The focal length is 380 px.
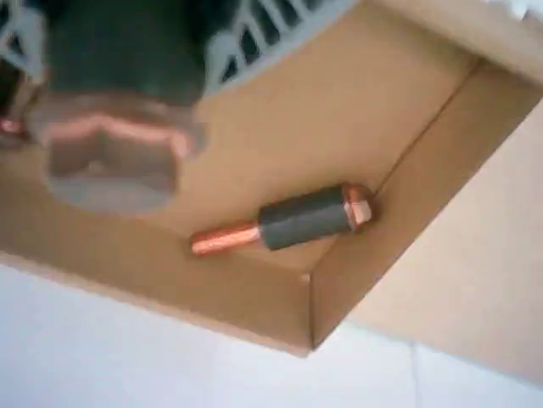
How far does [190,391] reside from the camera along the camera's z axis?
26.3cm

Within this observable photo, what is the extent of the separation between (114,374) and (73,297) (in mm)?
79

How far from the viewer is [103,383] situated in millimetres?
268

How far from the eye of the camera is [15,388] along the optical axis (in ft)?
0.879

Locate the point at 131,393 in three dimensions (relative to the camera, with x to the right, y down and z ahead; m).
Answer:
(-0.092, 0.133, 0.263)

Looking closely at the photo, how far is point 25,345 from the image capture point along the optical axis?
0.289 m

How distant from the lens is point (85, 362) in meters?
0.279

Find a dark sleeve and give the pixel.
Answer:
(128, 71)

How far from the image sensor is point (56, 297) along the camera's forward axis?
316 mm

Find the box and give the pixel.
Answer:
(213, 297)

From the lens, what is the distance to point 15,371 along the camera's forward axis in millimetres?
276

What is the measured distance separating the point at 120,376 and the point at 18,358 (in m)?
0.081

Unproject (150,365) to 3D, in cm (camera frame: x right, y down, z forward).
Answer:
(-8.3, 11.9, 27.6)

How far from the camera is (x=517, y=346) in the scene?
269 mm

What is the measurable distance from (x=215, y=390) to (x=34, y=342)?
0.476ft

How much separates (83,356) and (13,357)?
0.053 m
